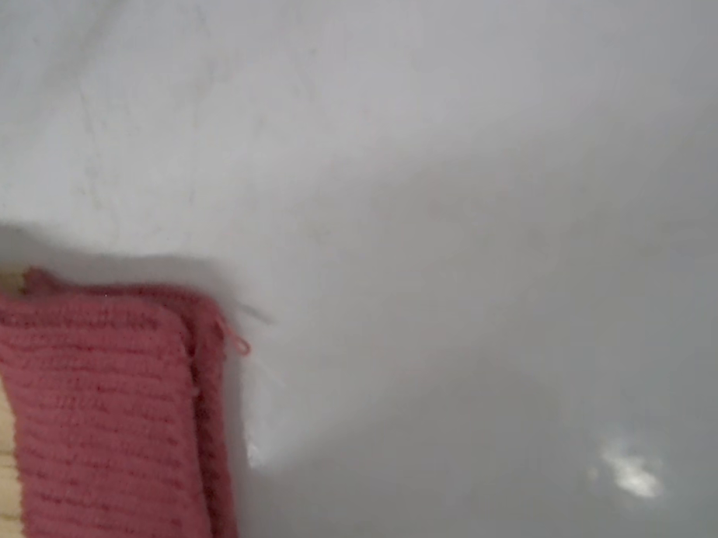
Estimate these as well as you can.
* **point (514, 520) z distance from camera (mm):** 89
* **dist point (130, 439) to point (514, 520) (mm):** 63
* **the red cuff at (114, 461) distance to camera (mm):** 85
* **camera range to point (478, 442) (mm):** 88
